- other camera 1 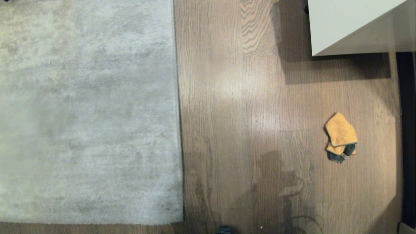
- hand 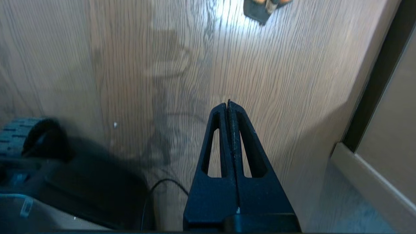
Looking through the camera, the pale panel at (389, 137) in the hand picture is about 0.448 metres away.
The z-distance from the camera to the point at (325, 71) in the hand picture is 0.496 metres.
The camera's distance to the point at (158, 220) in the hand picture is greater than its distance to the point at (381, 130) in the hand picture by 0.207 metres.
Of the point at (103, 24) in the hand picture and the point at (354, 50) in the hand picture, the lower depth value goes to the point at (103, 24) in the hand picture.
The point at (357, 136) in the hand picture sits 0.531 metres from the camera.
